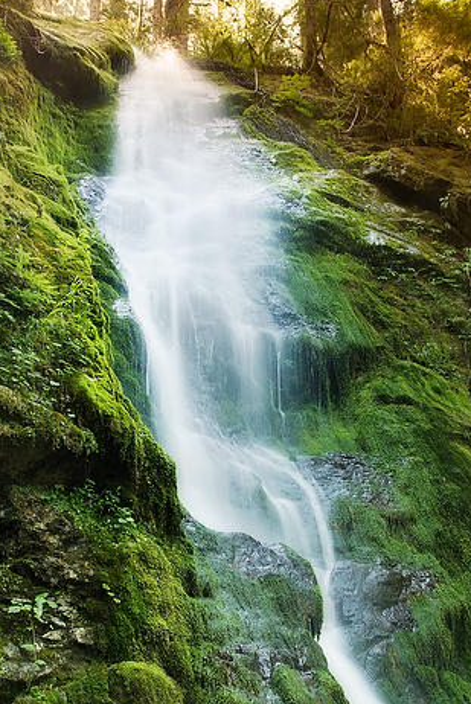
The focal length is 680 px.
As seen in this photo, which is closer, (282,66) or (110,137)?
(110,137)

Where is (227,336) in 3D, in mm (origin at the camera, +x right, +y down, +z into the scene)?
(-87, -168, 8215)

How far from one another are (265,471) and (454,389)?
3115mm

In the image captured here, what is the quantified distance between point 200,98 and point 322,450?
939cm

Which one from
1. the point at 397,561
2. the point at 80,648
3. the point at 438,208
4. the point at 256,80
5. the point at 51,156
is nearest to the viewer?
the point at 80,648

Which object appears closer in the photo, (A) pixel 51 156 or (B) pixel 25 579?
(B) pixel 25 579

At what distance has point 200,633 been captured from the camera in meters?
3.89

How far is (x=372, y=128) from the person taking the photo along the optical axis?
44.9 ft

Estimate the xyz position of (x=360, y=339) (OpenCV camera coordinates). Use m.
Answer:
(1.58, -0.14, 8.57)

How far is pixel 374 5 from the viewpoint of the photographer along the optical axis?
49.4 ft

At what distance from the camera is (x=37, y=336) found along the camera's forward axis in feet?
14.4

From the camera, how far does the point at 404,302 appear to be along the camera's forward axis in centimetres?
961

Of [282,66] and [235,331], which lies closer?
[235,331]

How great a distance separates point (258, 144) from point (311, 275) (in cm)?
454

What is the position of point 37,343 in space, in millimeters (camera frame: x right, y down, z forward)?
(-1251, -39, 4340)

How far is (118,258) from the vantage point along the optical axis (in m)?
8.67

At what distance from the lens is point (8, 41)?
856 centimetres

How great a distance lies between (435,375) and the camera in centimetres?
872

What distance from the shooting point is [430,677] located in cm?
564

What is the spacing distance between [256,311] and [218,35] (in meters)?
10.7

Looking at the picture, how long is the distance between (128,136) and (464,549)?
8.63 metres

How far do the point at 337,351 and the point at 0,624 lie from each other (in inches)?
230

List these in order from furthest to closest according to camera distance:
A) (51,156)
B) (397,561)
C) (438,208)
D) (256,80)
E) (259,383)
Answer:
(256,80)
(438,208)
(51,156)
(259,383)
(397,561)
